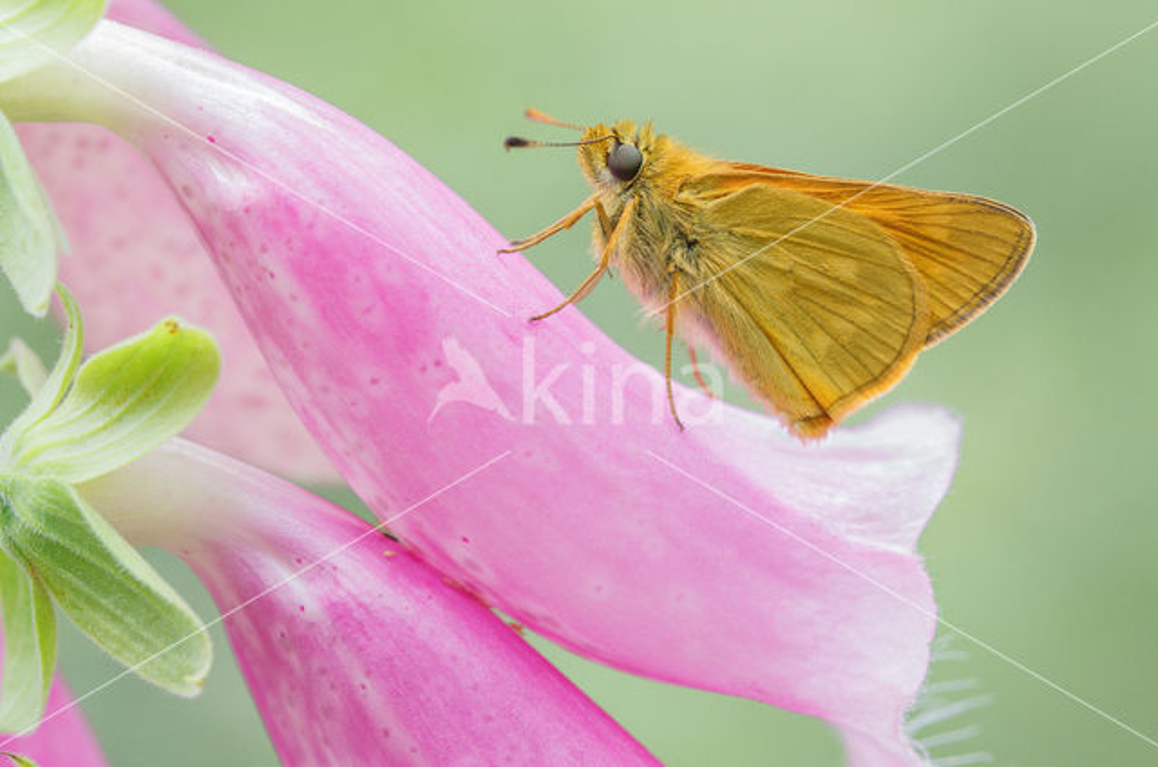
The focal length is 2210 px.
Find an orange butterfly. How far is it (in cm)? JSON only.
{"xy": [787, 265], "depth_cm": 9.9}
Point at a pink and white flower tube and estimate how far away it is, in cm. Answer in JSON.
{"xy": [529, 407], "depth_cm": 8.2}
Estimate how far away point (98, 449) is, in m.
0.079
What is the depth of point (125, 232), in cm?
10.6
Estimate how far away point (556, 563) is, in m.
0.083
